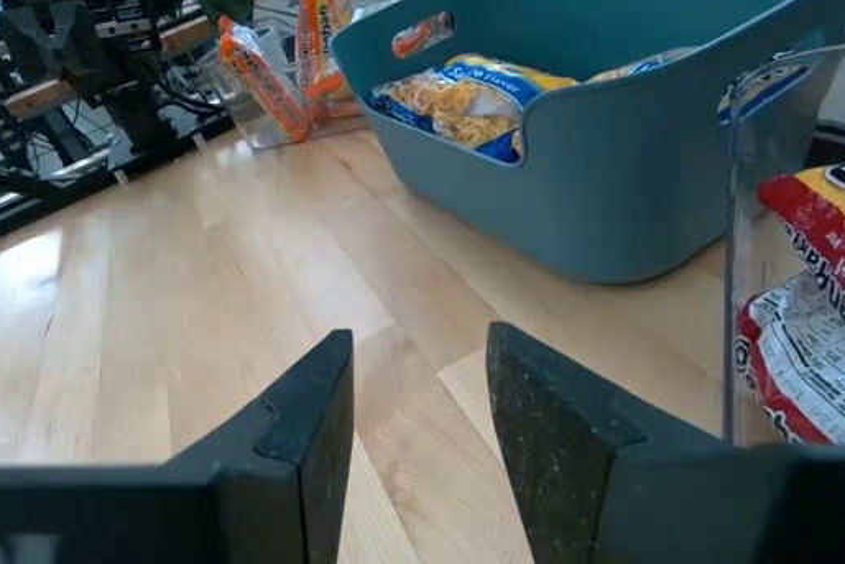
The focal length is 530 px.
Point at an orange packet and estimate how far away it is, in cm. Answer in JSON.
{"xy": [268, 84], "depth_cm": 55.3}
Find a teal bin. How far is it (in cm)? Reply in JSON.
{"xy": [607, 201], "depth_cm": 25.2}
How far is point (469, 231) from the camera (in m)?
0.346
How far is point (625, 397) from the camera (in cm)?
7.3
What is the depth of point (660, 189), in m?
0.242
